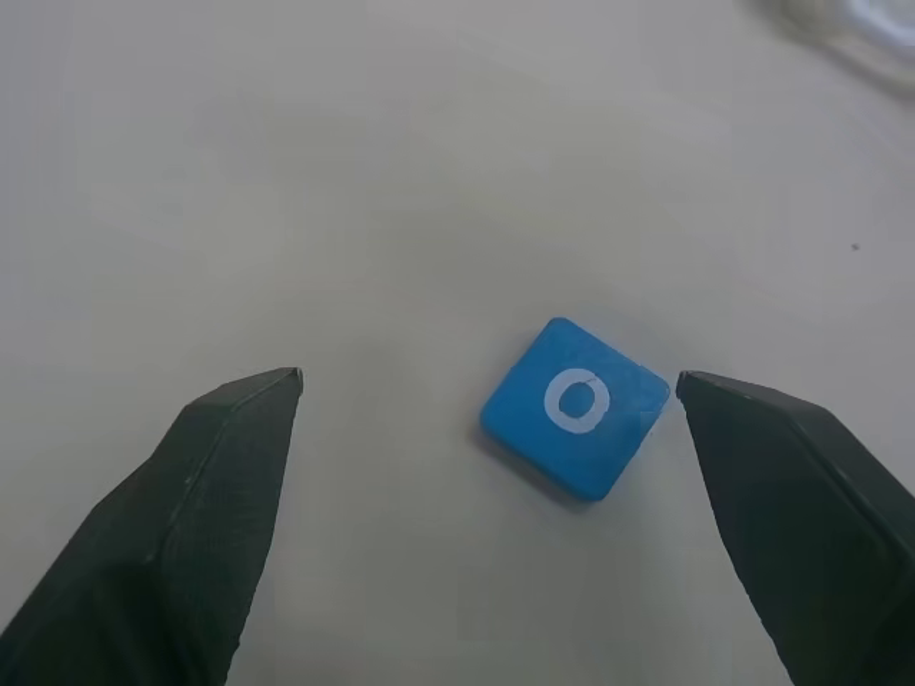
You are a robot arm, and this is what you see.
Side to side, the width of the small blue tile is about 0.030 meters.
